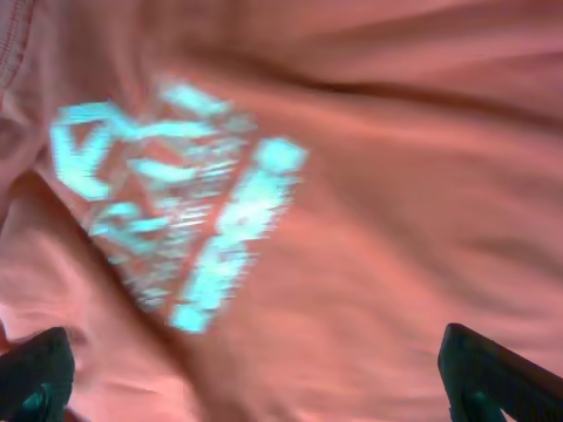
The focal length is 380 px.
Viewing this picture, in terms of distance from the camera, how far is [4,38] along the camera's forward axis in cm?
16.4

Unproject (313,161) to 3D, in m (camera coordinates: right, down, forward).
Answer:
(0.014, -0.022, 0.171)

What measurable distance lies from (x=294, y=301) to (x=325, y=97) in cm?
9.4

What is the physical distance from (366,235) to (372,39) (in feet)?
0.273

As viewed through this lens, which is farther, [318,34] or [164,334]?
[164,334]

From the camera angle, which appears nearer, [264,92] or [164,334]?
[264,92]

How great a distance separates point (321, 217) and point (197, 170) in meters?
0.060

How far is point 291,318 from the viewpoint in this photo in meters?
0.183

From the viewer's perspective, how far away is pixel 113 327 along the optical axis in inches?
7.10

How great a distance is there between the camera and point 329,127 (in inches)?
6.58

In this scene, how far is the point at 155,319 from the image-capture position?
0.183 m

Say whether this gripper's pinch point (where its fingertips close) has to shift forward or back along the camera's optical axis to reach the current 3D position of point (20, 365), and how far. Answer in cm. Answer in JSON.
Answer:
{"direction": "back", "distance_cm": 2.3}

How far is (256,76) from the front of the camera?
0.536 feet

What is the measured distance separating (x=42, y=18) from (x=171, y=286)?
13.5 centimetres

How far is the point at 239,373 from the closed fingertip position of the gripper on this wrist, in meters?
0.109

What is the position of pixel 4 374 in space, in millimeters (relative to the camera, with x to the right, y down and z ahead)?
(-52, 31, 68)

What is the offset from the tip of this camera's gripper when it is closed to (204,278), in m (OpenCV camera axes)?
(-0.030, -0.002, 0.085)

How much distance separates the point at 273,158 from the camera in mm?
169

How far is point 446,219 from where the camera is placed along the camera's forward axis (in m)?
0.175

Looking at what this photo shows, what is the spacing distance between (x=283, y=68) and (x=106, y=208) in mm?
103

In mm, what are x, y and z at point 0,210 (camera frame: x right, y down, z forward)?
(-136, 0, 176)

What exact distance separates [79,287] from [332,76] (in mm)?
152

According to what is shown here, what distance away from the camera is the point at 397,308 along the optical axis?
0.584ft

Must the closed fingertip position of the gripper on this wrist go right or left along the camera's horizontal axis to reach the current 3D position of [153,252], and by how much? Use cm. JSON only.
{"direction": "left", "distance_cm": 5.5}
